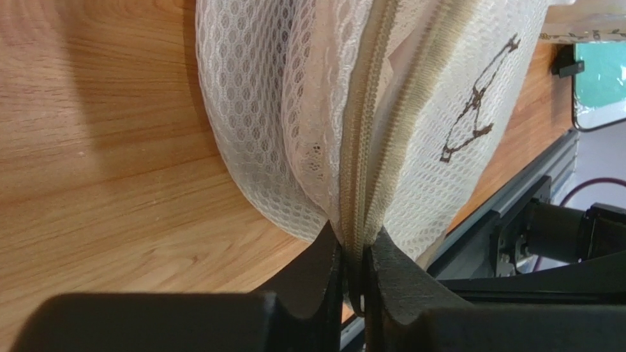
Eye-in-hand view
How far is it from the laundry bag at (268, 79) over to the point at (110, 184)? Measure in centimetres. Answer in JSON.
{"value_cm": 5.8}
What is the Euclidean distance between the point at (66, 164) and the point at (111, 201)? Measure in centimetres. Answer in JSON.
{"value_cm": 1.7}
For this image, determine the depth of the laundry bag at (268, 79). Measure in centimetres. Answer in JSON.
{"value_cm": 13.7}
